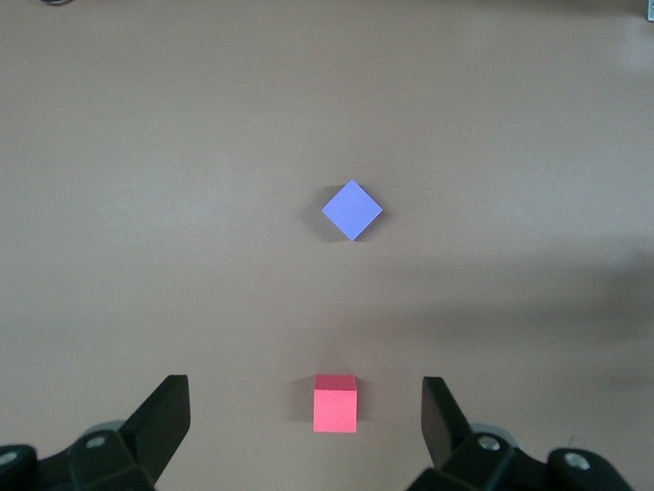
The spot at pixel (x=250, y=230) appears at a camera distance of 60 cm.
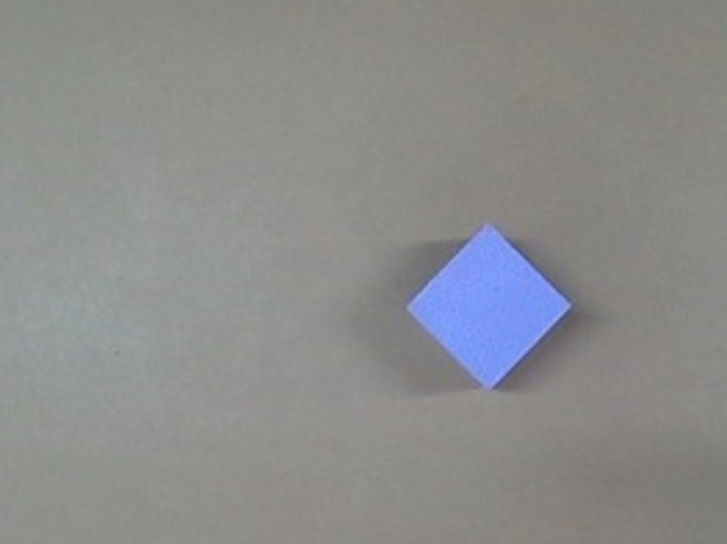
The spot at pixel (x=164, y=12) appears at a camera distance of 63 cm.
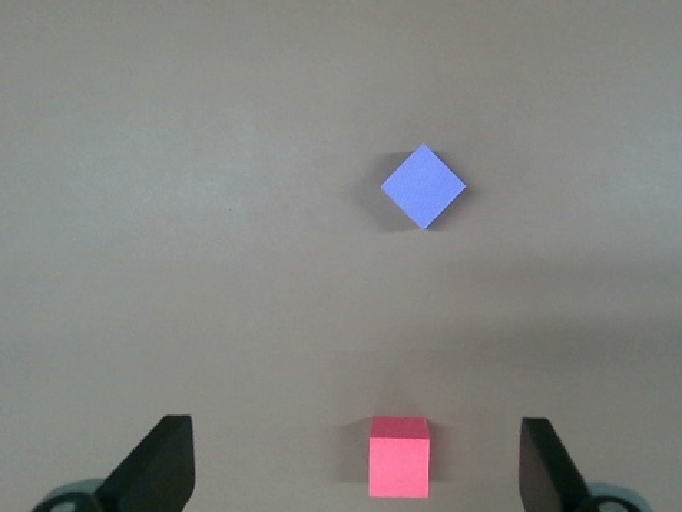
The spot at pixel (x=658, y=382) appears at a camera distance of 59 cm.
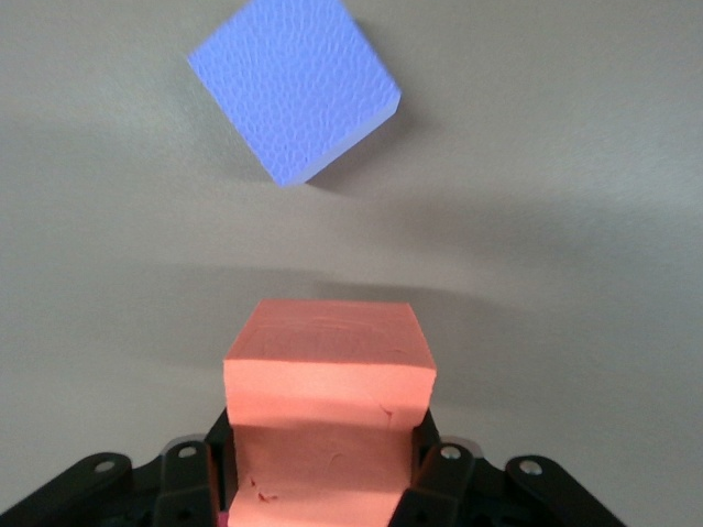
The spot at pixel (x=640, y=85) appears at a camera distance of 21 cm.
